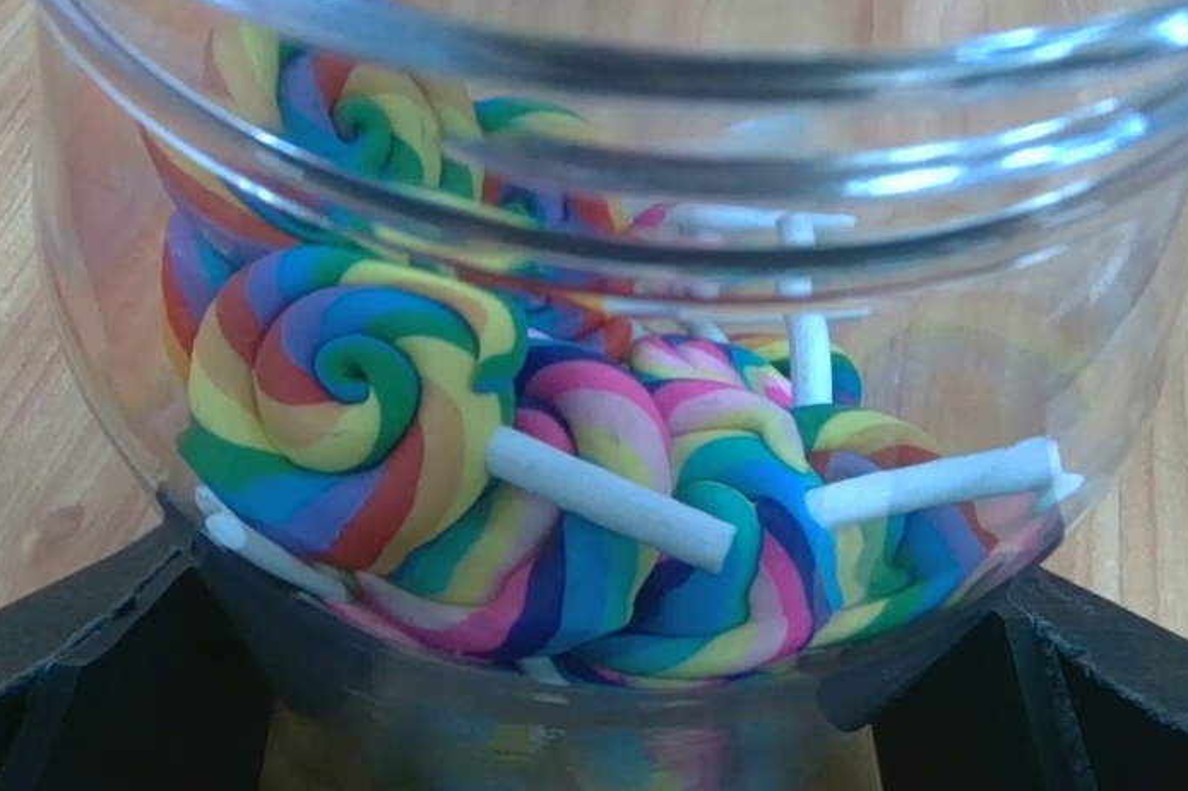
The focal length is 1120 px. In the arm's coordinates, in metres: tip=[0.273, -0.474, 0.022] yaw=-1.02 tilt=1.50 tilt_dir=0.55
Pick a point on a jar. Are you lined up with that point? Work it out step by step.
Jar: pixel (546, 372)
Going straight down, the gripper lands at: (577, 504)
Gap right in the image ≈ -0.003 m
Gap up in the image ≈ -0.025 m, ignoring height (the point only appears above the landing spot because of the viewpoint)
Image right, in the arm's axes = (cos(yaw), sin(yaw)) = (cos(-1.02), sin(-1.02)) = (0.523, -0.852)
Image up, in the arm's axes = (-sin(yaw), cos(yaw)) = (0.852, 0.523)
Move = gap right · image right + gap up · image up = -0.003 · (0.523, -0.852) + (-0.025) · (0.852, 0.523) = (-0.023, -0.011) m
Target = tip + move = (0.273, -0.474) + (-0.023, -0.011) = (0.250, -0.485) m
Length of the move = √((-0.023)² + (-0.011)²) = 0.025 m
Lined up (within 0.02 m)? 0.025 ≥ 0.02, so no
